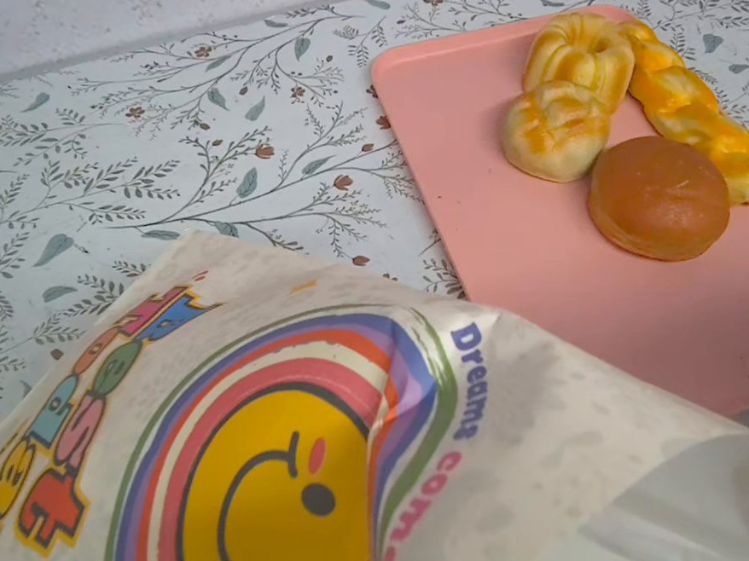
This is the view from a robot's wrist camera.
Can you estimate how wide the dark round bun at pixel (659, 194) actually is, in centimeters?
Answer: 9.6 cm.
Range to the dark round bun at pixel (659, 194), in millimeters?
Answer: 395 mm.
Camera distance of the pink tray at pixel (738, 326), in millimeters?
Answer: 387 mm.
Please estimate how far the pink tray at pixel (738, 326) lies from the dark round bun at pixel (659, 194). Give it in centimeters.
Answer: 9.8 cm.
